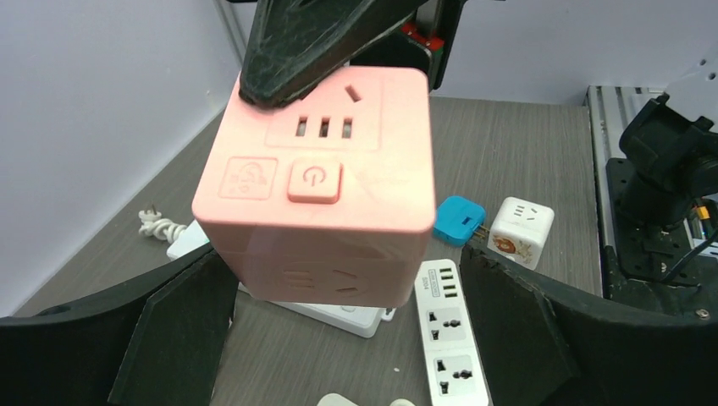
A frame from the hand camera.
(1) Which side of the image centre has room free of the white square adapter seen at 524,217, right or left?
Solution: left
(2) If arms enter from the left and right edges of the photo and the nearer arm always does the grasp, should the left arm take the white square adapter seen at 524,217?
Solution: no
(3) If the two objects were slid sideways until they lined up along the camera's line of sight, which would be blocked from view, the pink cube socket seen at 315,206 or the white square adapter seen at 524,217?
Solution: the white square adapter
